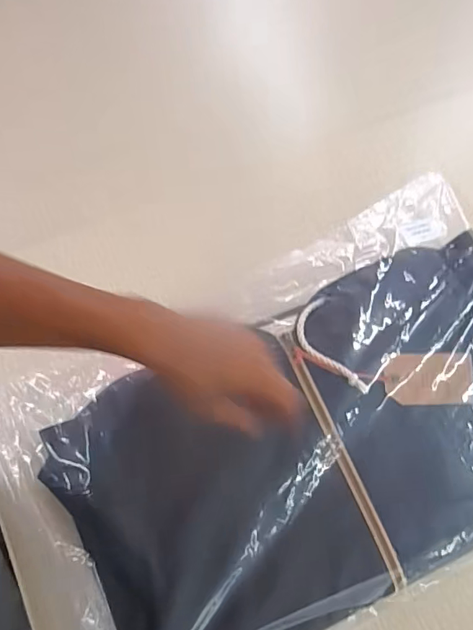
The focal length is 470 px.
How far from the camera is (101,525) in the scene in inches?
17.92

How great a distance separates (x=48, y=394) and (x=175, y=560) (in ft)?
0.823

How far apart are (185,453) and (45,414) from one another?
0.178 meters

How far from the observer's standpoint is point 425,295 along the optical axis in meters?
0.553

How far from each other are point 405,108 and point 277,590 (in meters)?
1.074

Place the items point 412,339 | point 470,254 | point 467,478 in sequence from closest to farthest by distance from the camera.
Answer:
point 467,478, point 412,339, point 470,254

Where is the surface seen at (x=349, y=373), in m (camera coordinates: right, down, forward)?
(0.123, 0.071, 0.511)

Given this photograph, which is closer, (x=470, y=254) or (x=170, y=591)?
(x=170, y=591)

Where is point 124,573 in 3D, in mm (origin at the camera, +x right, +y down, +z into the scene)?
(-116, 265, 429)

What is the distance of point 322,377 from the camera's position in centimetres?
51.7

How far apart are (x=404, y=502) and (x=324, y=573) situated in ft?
0.370

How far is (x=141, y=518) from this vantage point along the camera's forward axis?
447 mm

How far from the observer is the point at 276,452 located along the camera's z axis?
473 mm

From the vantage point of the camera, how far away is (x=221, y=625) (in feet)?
1.312

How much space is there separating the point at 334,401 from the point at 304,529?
0.142m

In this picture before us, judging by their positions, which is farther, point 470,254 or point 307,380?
point 470,254

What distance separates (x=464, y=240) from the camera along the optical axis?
0.606m

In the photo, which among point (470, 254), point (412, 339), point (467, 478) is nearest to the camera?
point (467, 478)

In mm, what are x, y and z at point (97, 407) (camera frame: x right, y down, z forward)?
(-154, 110, 520)

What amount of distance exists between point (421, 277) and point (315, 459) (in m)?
0.246

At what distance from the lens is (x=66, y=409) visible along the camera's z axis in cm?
55.1

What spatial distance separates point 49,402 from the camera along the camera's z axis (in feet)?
1.812
